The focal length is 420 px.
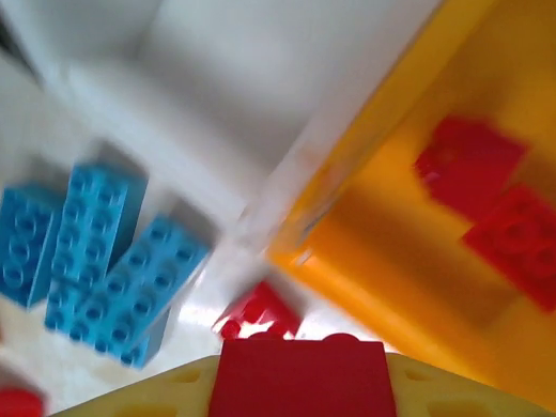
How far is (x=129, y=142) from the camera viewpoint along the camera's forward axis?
18.4 cm

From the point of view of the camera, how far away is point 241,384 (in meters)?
0.068

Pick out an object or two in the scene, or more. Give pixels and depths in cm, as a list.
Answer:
- orange container (454, 226): 19.0 cm
- red lego (300, 402): 6.5 cm

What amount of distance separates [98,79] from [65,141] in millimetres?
76

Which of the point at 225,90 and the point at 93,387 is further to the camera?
the point at 93,387

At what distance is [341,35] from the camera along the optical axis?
0.185m

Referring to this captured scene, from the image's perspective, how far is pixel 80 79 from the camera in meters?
0.171

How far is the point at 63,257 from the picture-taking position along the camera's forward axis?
8.89 inches

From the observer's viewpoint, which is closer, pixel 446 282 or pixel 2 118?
pixel 446 282

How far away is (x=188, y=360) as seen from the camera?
0.247m

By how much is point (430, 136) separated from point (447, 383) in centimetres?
13.2

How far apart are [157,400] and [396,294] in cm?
12.4

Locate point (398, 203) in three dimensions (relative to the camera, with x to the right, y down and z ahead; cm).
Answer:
(5.6, -0.2, 19.4)

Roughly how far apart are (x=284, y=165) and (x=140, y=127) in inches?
2.97

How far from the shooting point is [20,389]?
0.932 ft

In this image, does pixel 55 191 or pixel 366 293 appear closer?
pixel 366 293

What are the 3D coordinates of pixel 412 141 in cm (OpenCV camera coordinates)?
(6.0, -3.0, 18.7)

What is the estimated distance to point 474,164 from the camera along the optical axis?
0.142m
